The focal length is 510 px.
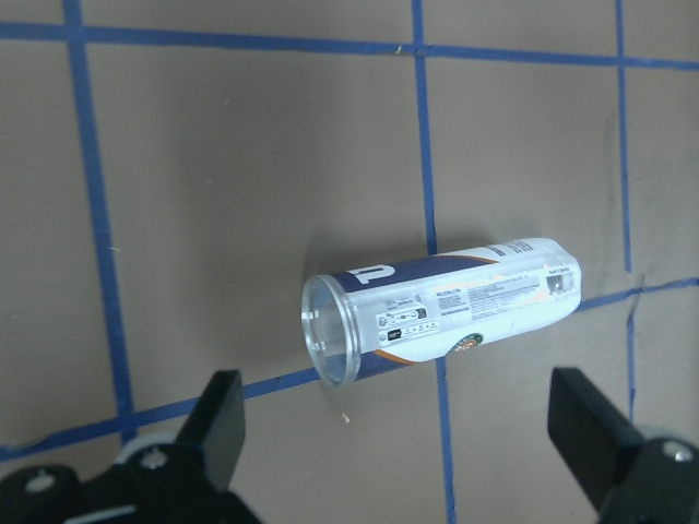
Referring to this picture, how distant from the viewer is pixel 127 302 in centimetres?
32.4

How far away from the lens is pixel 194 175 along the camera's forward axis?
33.9 centimetres

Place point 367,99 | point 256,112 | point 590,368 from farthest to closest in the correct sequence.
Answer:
1. point 590,368
2. point 367,99
3. point 256,112

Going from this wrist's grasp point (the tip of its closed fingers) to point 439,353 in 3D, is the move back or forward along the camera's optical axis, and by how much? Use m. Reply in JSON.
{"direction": "forward", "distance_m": 0.197}

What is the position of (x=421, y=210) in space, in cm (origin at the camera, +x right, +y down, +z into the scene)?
(5.1, -4.1, 42.1)

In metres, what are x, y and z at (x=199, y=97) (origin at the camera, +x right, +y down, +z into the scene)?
(-0.105, -0.107, 0.337)

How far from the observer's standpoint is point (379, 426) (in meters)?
0.413

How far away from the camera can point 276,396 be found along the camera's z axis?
373 mm

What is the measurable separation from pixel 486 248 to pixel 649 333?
0.940 ft

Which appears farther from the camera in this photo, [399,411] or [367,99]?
[399,411]

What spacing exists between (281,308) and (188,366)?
0.074 metres

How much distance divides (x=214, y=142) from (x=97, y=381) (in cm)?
17.1

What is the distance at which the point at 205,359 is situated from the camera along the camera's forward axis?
1.143ft

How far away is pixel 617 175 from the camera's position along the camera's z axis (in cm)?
52.4

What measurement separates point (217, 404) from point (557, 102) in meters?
0.459

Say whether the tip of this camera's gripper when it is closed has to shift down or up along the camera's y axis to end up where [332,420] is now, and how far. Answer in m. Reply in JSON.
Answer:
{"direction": "down", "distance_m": 0.085}

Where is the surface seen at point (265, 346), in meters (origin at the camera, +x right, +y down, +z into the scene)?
(-0.066, 0.062, 0.367)

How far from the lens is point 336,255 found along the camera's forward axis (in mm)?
389

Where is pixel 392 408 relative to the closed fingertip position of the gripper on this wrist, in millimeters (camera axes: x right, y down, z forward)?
(16, 83, 259)

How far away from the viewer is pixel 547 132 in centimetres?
47.8

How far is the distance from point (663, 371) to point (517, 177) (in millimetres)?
307

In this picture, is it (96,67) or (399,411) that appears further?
(399,411)

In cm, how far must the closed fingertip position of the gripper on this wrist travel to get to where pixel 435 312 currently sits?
18.7

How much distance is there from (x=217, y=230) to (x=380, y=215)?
12.7 cm

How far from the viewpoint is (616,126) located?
1.706ft

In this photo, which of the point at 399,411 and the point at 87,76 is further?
the point at 399,411

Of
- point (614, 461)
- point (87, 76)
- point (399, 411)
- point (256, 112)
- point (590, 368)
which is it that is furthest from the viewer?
point (590, 368)
